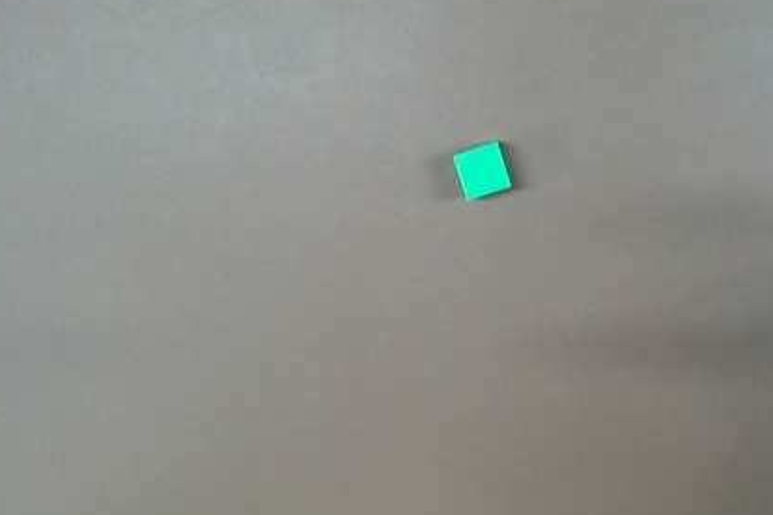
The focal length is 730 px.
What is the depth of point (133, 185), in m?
0.577
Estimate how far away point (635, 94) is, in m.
0.547
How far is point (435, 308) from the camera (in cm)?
59.9
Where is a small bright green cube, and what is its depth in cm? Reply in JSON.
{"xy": [480, 168], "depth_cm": 53.4}
